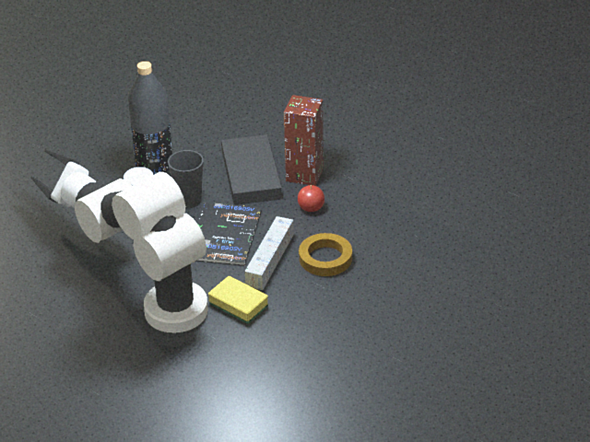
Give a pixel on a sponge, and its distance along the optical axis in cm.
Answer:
(238, 299), 295.2 cm

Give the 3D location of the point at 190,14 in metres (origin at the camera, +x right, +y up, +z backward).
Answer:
(-0.286, 0.565, -3.891)

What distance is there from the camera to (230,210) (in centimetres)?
321.2

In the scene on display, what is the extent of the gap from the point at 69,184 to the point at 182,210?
0.348m

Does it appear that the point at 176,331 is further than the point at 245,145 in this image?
No

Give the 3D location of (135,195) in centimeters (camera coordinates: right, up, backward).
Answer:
(-31.2, 5.0, -279.9)

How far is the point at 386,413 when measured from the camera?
2738 mm

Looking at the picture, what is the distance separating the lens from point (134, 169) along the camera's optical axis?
3167 mm

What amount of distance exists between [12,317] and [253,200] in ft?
2.028

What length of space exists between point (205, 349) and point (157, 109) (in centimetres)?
59.3

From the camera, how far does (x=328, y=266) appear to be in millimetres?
3037

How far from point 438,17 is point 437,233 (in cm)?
90.9

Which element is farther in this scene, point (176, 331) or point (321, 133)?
point (321, 133)

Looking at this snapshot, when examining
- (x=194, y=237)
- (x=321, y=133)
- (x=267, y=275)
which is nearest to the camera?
(x=194, y=237)

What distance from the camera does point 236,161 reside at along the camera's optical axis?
3.313 metres

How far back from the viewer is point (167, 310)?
292.1 centimetres

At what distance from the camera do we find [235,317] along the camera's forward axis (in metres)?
2.953

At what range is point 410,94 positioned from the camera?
3.572 m
